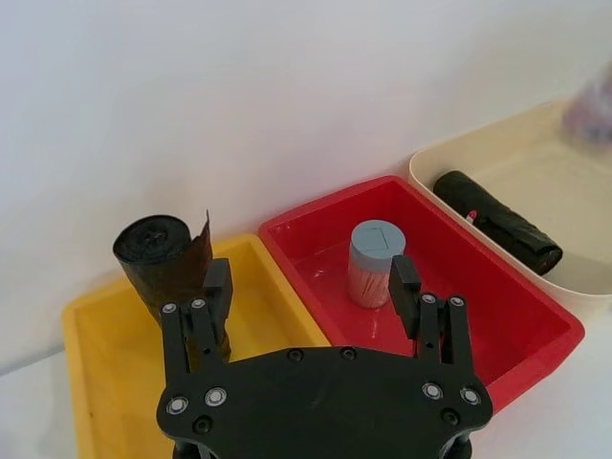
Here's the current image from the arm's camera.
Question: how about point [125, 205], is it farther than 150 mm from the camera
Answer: Yep.

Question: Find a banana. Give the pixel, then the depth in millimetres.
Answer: I can't spot any banana.

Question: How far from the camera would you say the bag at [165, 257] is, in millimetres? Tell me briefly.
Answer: Around 230 mm.

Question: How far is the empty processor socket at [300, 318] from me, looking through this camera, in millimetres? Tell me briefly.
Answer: No empty processor socket in view, so I can't say.

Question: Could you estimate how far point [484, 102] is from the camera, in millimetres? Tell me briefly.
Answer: 471 mm.

